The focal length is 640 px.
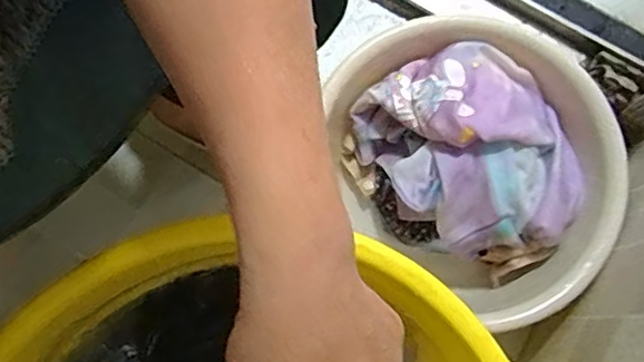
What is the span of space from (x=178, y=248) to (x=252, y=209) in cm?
16.8

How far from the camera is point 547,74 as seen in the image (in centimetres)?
65.7

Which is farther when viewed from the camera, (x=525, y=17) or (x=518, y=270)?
(x=525, y=17)

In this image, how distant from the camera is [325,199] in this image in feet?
0.855

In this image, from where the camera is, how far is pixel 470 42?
674mm

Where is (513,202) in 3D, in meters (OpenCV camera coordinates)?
(0.191, 0.021, 0.629)

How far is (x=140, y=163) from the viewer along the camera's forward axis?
0.766 m

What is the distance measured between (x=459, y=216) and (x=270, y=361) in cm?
41.8

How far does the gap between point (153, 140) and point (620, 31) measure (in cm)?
57.9

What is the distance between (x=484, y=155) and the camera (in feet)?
2.063

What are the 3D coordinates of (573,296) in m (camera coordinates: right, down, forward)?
(0.249, 0.114, 0.625)

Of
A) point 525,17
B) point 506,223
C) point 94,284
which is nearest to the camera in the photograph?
point 94,284

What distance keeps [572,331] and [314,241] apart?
424 mm

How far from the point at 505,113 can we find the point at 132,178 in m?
0.437

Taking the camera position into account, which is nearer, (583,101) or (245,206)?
(245,206)

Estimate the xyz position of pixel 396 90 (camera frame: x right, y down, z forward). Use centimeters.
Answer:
(7.8, -9.4, 65.9)

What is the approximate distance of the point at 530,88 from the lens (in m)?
0.681

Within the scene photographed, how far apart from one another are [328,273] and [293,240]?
21mm

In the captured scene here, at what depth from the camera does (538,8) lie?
0.729m

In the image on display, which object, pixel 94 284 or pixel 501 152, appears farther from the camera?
pixel 501 152

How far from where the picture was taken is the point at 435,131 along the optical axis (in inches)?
24.93

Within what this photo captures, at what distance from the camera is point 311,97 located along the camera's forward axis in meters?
0.271

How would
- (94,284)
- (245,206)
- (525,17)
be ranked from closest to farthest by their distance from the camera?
(245,206) → (94,284) → (525,17)
